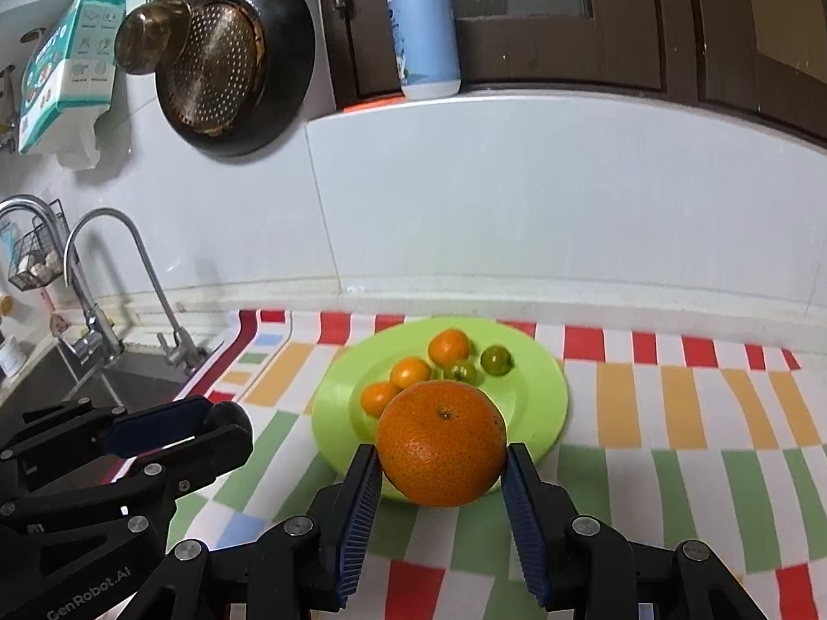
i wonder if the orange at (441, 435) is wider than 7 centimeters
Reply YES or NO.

NO.

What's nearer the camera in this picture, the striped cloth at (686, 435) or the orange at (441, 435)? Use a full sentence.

Between the striped cloth at (686, 435) and the orange at (441, 435), the one more in the foreground is the orange.

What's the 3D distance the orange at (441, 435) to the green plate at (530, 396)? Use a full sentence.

The real-world distance between the orange at (441, 435) and the green plate at (530, 396) is approximately 22.8 centimeters.

